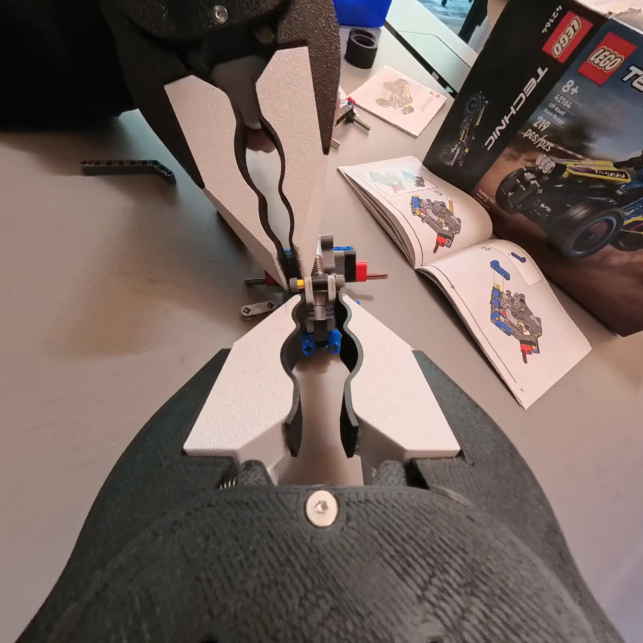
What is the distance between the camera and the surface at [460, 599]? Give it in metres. 0.040
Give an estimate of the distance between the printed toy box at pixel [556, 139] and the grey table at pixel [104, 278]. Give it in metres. 0.345
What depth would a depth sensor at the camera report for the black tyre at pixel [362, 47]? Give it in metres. 0.370
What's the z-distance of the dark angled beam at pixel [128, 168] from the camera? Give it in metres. 0.216
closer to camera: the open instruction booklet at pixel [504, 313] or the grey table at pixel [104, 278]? grey table
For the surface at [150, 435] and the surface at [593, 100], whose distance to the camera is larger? surface at [593, 100]
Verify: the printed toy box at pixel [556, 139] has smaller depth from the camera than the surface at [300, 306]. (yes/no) No
